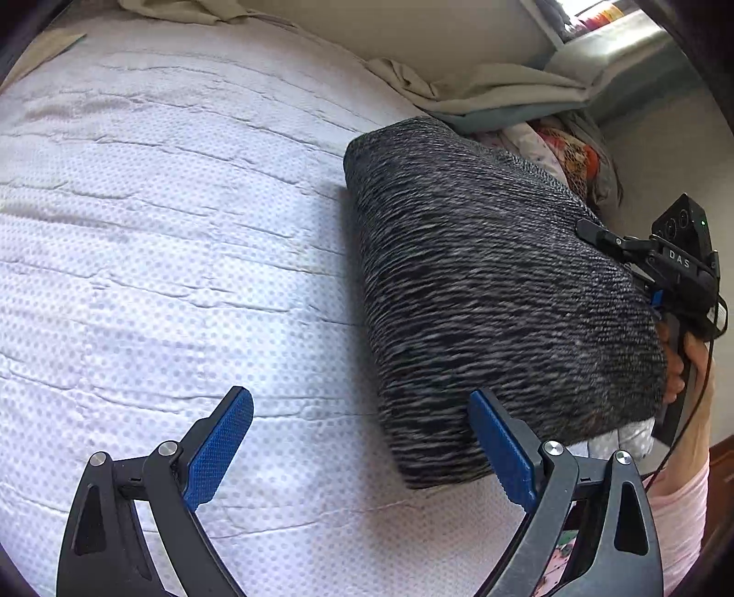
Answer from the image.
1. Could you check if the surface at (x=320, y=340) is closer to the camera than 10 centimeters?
no
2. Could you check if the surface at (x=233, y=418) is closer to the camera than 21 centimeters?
yes
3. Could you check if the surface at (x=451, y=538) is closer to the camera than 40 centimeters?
yes
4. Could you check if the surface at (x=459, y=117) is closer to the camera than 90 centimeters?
yes
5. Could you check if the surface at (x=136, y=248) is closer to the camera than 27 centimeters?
yes
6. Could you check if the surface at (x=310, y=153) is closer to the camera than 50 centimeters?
yes
